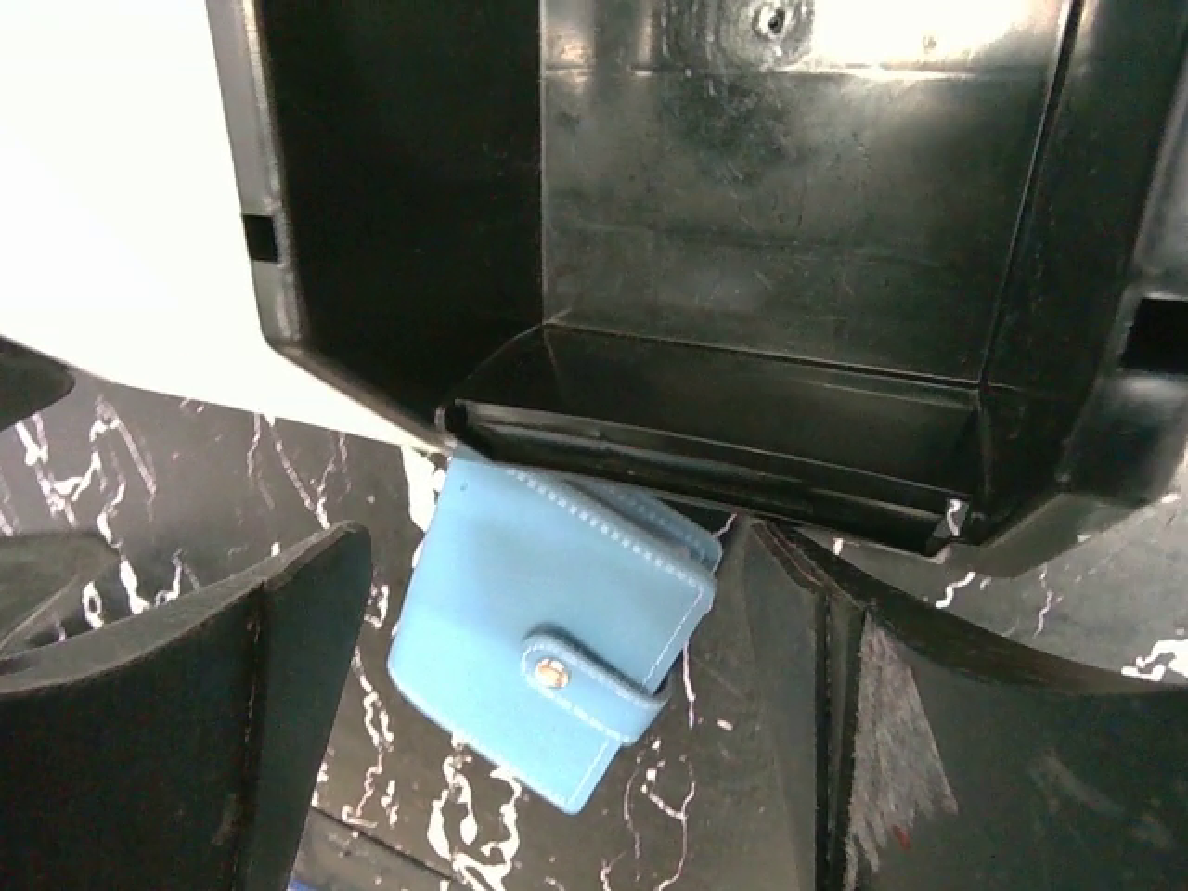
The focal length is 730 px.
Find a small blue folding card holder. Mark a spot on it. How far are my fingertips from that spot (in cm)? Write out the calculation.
Where the fingertips would meet: at (555, 534), depth ≈ 14.9 cm
Small blue folding card holder: at (559, 594), depth ≈ 18.8 cm
Ahead = object depth - fingertip depth = 18.8 - 14.9 = 3.9 cm
Right of the fingertips ≈ -0.1 cm
Down from the fingertips ≈ 2.0 cm
Total distance = √(ahead² + right² + down²) = √(3.9² + (-0.1)² + 2.0²) = 4.4 cm
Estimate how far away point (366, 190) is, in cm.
12.0
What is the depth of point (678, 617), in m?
0.174
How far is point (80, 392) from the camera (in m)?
0.278
